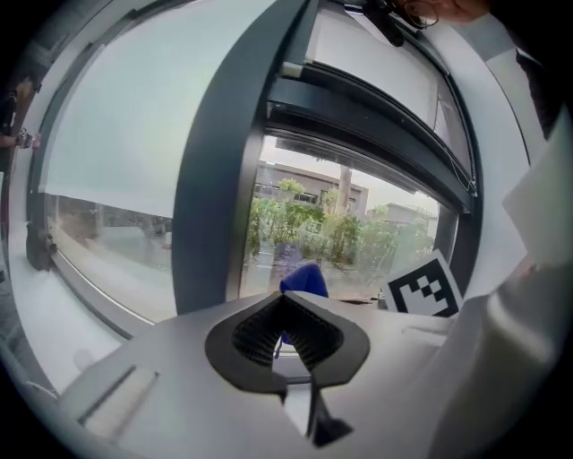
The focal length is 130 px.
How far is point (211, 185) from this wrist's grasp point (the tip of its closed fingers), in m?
0.138

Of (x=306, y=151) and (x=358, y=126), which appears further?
(x=306, y=151)

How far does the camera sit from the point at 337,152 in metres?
0.275

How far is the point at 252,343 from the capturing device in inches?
2.55

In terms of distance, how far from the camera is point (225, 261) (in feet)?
0.502

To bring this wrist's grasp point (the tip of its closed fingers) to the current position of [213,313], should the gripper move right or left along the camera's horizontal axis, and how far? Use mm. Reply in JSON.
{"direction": "left", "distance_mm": 50}

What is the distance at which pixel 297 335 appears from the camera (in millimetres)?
84

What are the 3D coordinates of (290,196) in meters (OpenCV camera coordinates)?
(0.015, -0.078, 0.334)

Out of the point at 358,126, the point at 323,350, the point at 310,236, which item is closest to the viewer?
the point at 323,350

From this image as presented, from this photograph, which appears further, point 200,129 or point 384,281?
point 200,129

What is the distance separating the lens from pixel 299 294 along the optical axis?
3.86 inches

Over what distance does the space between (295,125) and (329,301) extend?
28.9cm

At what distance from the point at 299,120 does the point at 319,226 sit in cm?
25.7

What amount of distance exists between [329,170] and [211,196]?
29.4 centimetres

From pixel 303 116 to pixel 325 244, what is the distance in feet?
1.045

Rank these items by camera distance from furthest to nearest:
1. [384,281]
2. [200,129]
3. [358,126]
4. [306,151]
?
[306,151] → [358,126] → [200,129] → [384,281]

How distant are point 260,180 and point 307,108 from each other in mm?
179

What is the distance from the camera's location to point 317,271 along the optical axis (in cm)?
19.7

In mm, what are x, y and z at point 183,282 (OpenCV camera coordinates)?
(-136, 75, 151)

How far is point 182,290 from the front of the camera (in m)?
0.153

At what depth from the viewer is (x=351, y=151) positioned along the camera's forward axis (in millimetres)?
262

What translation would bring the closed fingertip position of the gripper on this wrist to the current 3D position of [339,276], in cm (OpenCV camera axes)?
(16.7, 10.2, 28.8)

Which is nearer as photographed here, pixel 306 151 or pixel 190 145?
pixel 190 145

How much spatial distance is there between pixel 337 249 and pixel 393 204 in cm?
24.4

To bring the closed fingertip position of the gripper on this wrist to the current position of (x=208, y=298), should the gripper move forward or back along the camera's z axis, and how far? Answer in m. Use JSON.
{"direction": "forward", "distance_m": 0.049}

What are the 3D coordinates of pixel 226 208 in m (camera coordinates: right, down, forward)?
(-0.064, -0.021, 0.143)

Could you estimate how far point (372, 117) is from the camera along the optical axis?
0.612 ft
